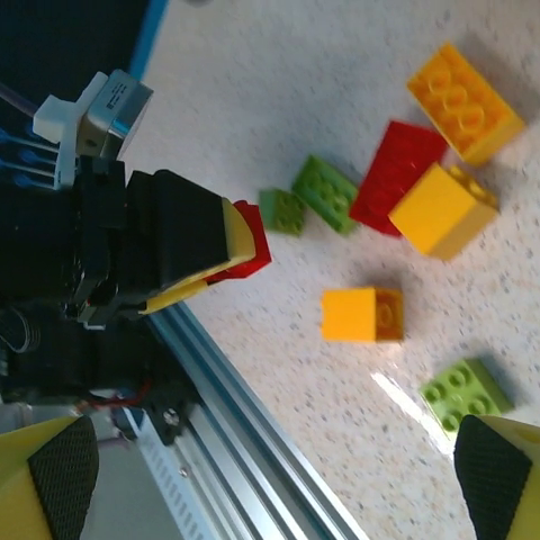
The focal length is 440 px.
Counting items across the picture from one side, which side, left or right, should you count from for the green lego at [321, 185] to be counted before the long red lego at [408, 149]?

left

Numbering the items starting from the image's right edge, which gets number 1, the long red lego at [408, 149] or the green lego at [321, 185]?

the long red lego

If I drag the yellow brick at [446, 208] straight away from the small green brick at [281, 208], which way does it move in the image, left or right?

right

